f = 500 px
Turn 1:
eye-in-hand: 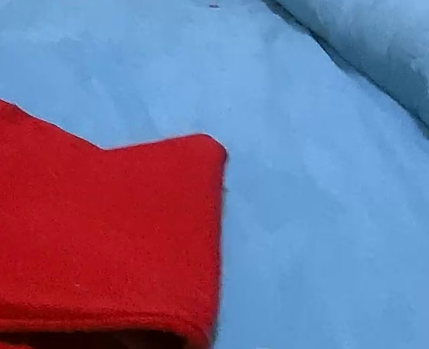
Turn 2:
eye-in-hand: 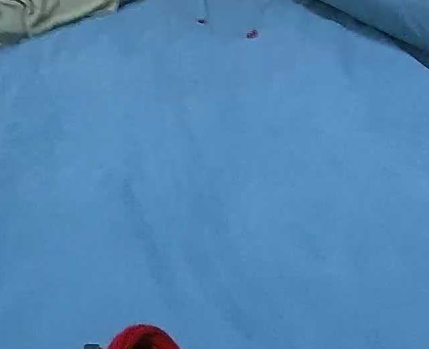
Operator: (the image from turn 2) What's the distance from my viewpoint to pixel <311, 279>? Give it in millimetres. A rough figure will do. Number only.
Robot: 247
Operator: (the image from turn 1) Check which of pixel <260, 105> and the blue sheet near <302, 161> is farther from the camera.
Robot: pixel <260, 105>
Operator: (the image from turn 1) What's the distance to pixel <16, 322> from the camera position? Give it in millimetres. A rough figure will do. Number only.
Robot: 138
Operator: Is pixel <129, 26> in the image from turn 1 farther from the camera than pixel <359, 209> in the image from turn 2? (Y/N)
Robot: Y
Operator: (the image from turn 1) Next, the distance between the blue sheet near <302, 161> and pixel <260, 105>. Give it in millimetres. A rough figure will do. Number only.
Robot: 90
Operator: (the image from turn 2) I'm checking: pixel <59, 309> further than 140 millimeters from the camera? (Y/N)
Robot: Y
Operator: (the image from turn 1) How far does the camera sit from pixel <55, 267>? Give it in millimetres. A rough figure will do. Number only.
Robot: 160
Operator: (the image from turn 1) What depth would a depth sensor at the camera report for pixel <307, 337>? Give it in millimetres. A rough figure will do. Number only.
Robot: 195
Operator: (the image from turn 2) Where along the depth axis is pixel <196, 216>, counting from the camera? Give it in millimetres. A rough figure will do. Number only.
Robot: 305
